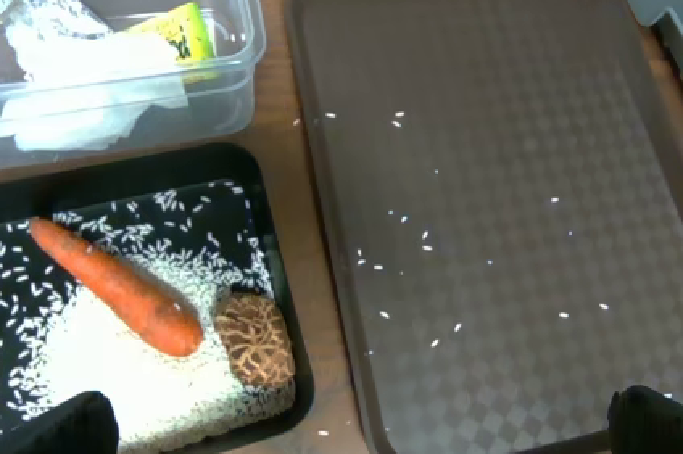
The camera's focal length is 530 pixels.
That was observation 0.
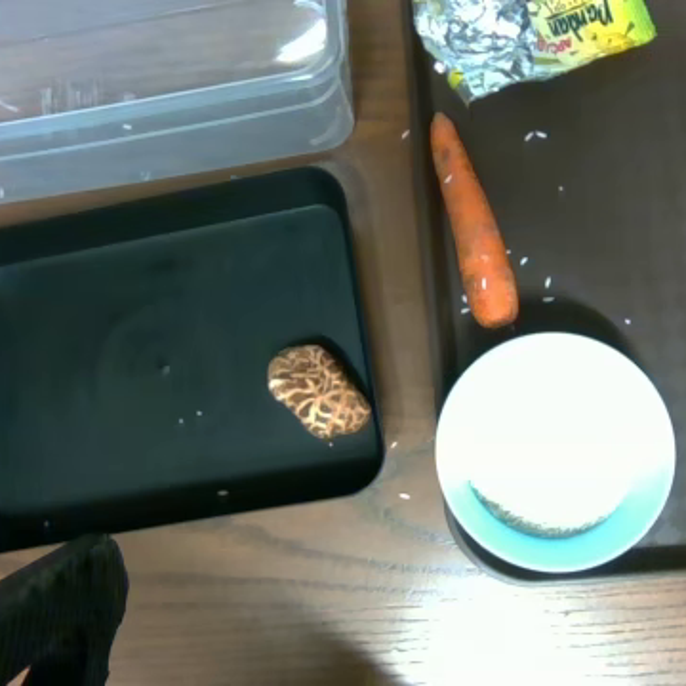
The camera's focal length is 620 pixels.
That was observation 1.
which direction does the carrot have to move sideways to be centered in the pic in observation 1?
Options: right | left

left

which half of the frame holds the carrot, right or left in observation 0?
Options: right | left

left

